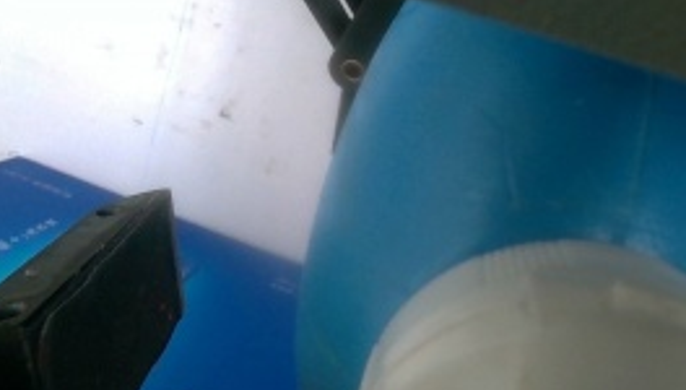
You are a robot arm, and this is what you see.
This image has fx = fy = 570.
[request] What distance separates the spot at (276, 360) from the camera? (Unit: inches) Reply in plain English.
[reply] Approximately 10.8 inches.
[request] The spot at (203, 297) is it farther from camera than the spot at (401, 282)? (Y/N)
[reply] Y.
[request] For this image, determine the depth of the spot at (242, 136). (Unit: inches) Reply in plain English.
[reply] It's roughly 13.8 inches from the lens.
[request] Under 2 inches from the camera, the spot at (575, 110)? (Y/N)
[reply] N.
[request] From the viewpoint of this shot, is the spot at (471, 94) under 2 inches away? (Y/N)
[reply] N.
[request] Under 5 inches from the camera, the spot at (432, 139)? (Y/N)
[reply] Y.
